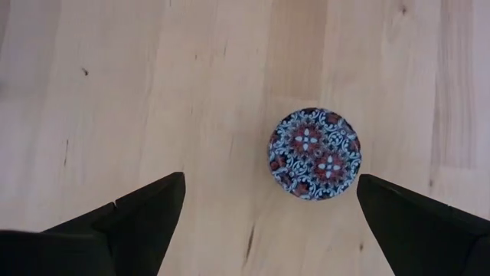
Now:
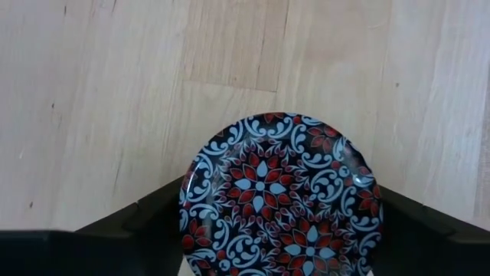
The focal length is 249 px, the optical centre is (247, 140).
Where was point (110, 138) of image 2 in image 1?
[225, 126]
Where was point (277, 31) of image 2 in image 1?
[317, 66]
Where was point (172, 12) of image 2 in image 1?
[258, 56]
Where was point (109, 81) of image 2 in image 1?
[224, 95]
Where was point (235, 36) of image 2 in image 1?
[293, 69]
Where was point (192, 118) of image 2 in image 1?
[271, 115]
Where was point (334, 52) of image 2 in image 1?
[349, 77]
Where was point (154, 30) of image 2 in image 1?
[248, 66]
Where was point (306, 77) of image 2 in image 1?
[333, 92]
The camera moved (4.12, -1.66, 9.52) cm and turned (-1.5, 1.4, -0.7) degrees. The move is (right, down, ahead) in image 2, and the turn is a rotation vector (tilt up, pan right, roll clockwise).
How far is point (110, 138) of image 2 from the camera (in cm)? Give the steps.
Match in image 1: (225, 126)
Lens distortion: small
Corrected for the turn = (225, 126) rotated by (1.5, -1.4, 0.7) degrees = (219, 119)
Parallax in x = 219 - 110 = 109 px
Pixels from centre = 219 - 247 = -28 px
Depth = (focal length × move right - pixels from centre × move ahead) / parallax = (249 × 4.12 - (-28) × 9.52) / 109 = (1025.88 - (-266.56)) / 109 = 1292.44 / 109 = 11.9 cm
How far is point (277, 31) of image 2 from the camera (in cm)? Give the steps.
Match in image 1: (317, 66)
Lens distortion: small
Corrected for the turn = (317, 66) rotated by (1.5, -1.4, 0.7) degrees = (312, 60)
Parallax in x = 312 - 277 = 35 px
Pixels from centre = 312 - 247 = 65 px
Depth = (focal length × move right - pixels from centre × move ahead) / parallax = (249 × 4.12 - 65 × 9.52) / 35 = (1025.88 - 618.8) / 35 = 407.08 / 35 = 11.6 cm
